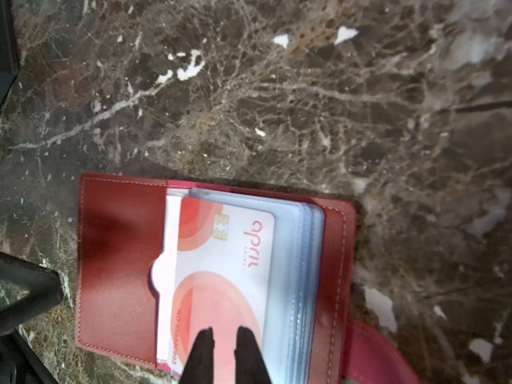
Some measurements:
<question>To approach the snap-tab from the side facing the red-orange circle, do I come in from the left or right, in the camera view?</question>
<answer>left</answer>
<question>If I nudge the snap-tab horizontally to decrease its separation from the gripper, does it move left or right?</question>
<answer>left</answer>
